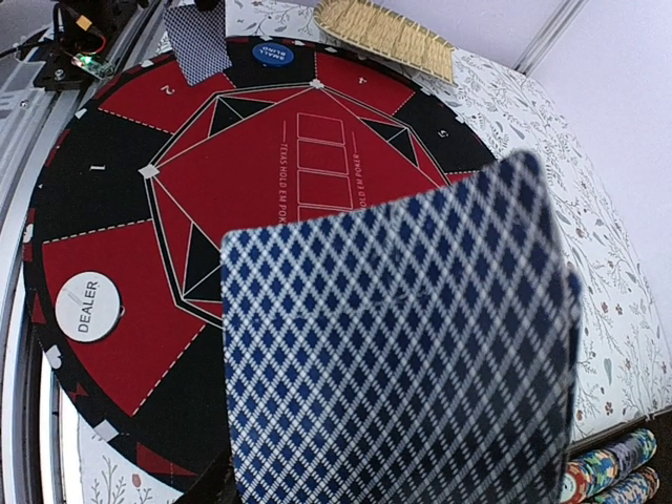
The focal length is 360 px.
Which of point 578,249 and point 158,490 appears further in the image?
point 578,249

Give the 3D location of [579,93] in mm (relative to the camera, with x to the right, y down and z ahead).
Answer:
(467, -301, 538)

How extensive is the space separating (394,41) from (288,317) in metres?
0.515

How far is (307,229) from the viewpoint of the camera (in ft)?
0.201

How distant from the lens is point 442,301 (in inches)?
2.08

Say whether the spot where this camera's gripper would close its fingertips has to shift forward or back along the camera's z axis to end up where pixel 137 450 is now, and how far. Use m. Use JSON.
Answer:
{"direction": "forward", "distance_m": 0.070}

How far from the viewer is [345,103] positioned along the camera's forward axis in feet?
1.179

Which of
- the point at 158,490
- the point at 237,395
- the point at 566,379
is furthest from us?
the point at 158,490

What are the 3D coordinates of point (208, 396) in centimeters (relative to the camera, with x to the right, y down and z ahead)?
(-7.8, 8.8, 19.3)

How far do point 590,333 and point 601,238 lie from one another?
0.173 meters

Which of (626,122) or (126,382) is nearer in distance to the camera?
(126,382)

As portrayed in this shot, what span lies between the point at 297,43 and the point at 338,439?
44.7 cm

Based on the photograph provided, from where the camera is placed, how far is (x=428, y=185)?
1.104ft

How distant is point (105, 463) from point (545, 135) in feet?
2.190

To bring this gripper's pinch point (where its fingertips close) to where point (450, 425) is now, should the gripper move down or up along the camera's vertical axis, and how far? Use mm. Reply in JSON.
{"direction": "up", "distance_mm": 23}

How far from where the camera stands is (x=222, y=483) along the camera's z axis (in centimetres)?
6.0

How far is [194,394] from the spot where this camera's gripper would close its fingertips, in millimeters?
136

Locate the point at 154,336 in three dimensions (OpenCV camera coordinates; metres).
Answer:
(-0.114, 0.054, 0.199)

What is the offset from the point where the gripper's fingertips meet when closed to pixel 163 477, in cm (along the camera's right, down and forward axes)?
(-10.3, 8.0, 6.8)

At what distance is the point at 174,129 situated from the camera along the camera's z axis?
0.276 metres

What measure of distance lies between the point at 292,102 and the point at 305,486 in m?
0.339

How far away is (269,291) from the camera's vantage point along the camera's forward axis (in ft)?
0.206

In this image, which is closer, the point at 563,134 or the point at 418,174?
the point at 418,174

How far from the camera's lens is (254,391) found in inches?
2.52

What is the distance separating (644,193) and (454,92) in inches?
14.23

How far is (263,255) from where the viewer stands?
0.208ft

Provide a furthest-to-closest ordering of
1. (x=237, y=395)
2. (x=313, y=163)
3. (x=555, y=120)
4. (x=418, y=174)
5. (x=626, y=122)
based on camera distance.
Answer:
(x=555, y=120) > (x=626, y=122) > (x=418, y=174) > (x=313, y=163) > (x=237, y=395)
